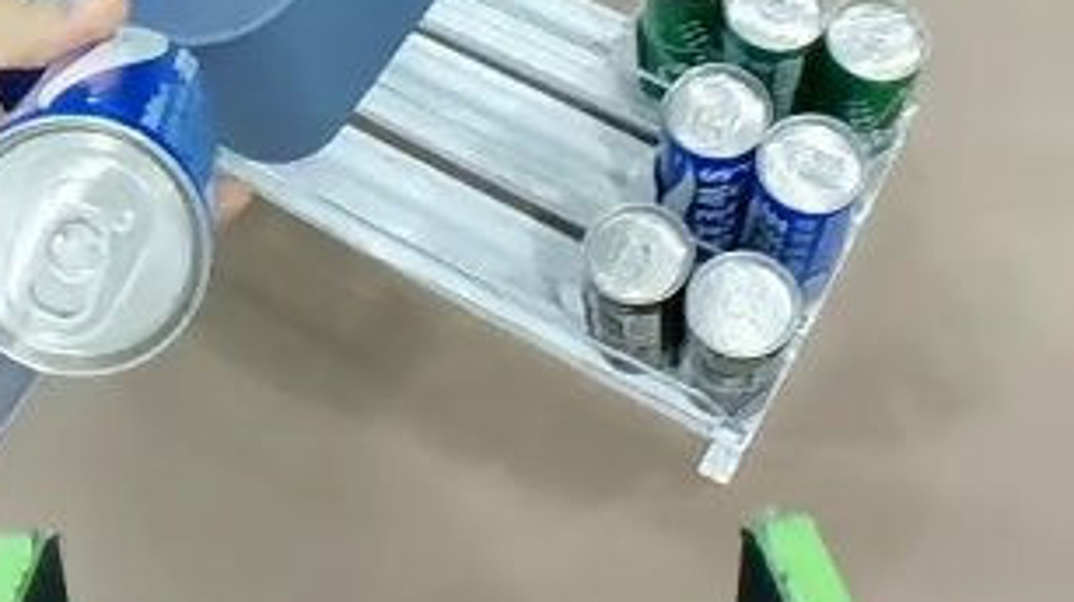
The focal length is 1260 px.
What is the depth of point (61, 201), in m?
0.273
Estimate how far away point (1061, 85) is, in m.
0.718
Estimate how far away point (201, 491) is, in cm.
68.9
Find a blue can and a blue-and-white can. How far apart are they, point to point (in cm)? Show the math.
Blue can: at (718, 113), depth ≈ 58.7 cm
Blue-and-white can: at (78, 225), depth ≈ 27.4 cm
Difference in the image plane ≈ 22.4 cm
Depth difference = 58.7 − 27.4 = 31.3 cm
Straight-line distance = √(difference in the image plane² + depth difference²) = √(22.4² + 31.3²) = 38.5 cm
